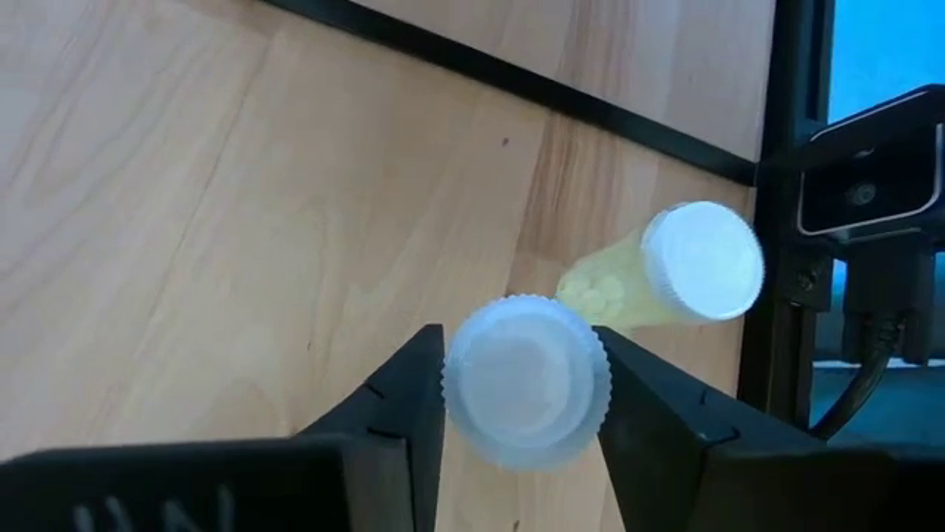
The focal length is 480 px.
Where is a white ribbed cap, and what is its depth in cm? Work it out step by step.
Location: (700, 246)
Endpoints: (691, 202), (716, 319)
Span in pixels = sqrt((716 - 691)^2 + (319 - 202)^2) = 120 px
True span ≈ 2.6 cm
Distance from the camera = focal length * true span / span in pixels = 480 * 2.6 / 120 = 10.4 cm
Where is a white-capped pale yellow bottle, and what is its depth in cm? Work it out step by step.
Location: (681, 274)
Endpoints: (651, 222), (666, 322)
Span in pixels = sqrt((666 - 651)^2 + (322 - 222)^2) = 101 px
True span ≈ 2.3 cm
Distance from the camera = focal length * true span / span in pixels = 480 * 2.3 / 101 = 10.9 cm
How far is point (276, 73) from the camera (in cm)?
15.1
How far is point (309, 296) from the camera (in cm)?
14.1
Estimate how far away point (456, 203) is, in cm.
16.0
